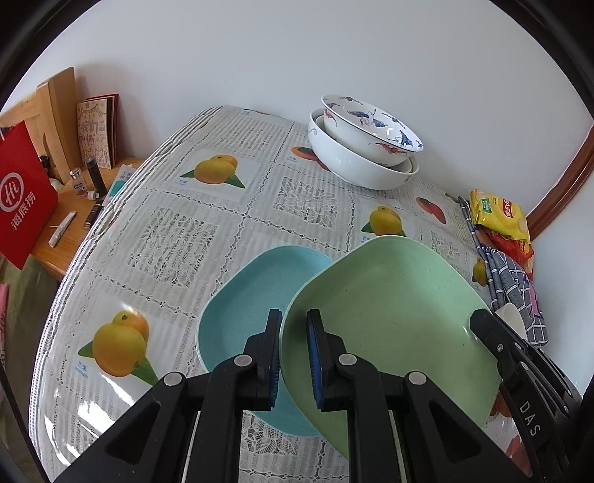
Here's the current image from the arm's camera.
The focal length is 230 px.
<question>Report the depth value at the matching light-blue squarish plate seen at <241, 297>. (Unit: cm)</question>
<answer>Around 18.6cm.</answer>
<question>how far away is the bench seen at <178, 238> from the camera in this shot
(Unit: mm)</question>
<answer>Roughly 213mm.</answer>
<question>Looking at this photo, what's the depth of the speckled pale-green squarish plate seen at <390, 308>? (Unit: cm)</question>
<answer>That's 14.6cm.</answer>
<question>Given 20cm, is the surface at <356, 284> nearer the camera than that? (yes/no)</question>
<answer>yes</answer>
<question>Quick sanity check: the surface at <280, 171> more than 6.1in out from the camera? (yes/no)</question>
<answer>yes</answer>
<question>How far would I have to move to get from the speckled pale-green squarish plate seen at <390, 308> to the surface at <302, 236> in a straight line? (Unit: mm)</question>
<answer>Somewhere around 137mm.</answer>
